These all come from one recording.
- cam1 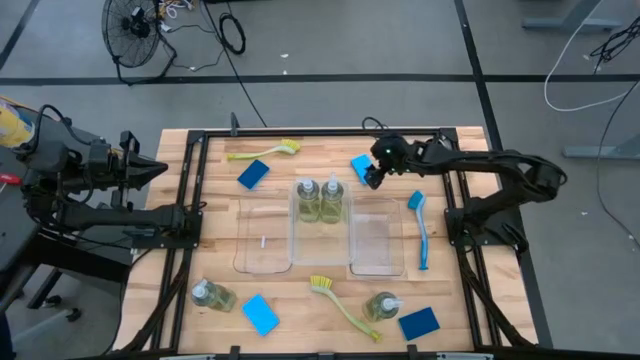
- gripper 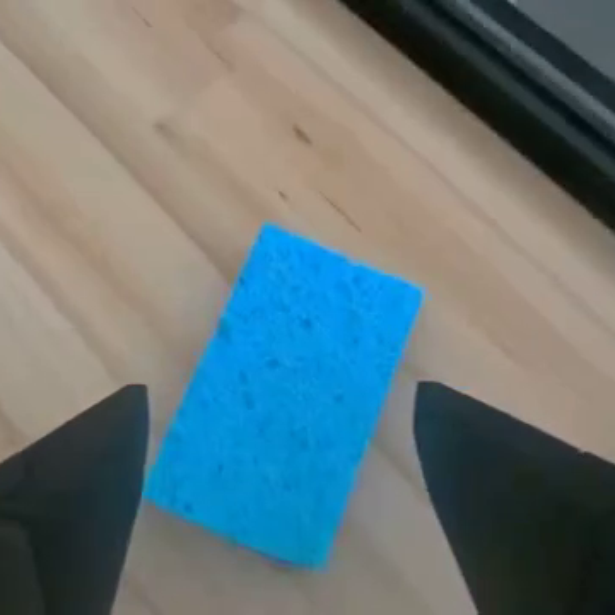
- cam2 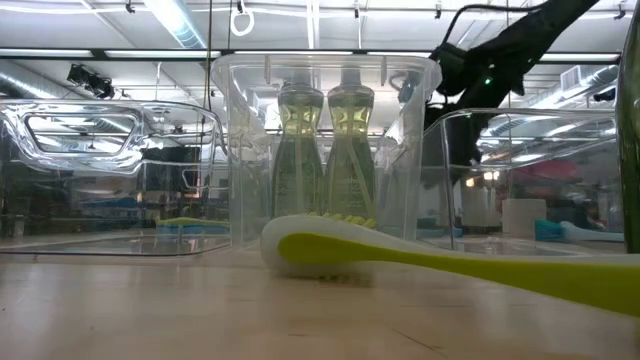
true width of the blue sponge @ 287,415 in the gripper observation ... 6 centimetres
